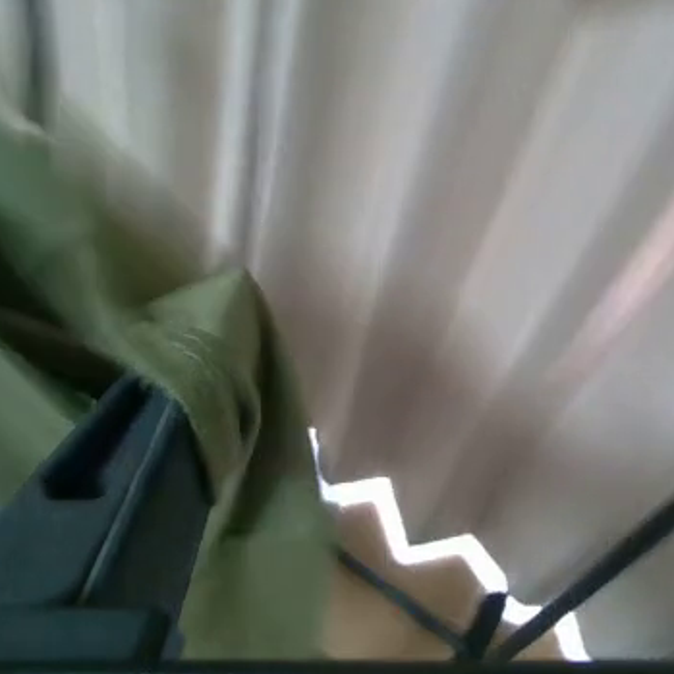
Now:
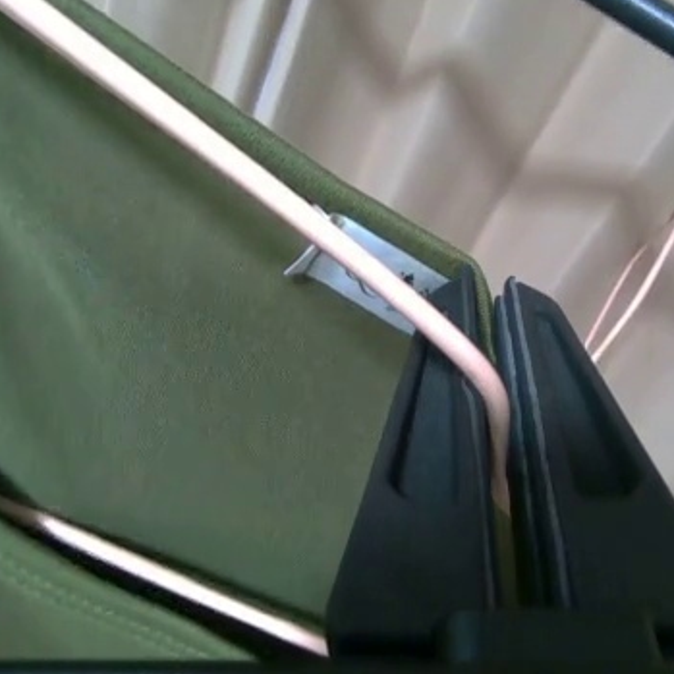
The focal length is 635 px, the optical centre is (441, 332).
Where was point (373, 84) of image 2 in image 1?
out of view
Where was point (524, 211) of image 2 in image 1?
[613, 21]
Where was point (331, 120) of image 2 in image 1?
out of view
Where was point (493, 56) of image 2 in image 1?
out of view
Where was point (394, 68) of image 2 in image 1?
out of view
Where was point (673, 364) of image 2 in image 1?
out of view
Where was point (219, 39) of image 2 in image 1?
out of view
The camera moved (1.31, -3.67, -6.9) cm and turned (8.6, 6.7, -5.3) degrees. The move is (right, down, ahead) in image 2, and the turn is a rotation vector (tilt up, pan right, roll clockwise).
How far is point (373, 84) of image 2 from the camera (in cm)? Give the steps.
Same point in image 1: out of view, so can't triangulate
Depth by eye ≈ 56.3 cm
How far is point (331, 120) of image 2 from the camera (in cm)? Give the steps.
Same point in image 1: out of view, so can't triangulate
Depth by eye ≈ 59.5 cm
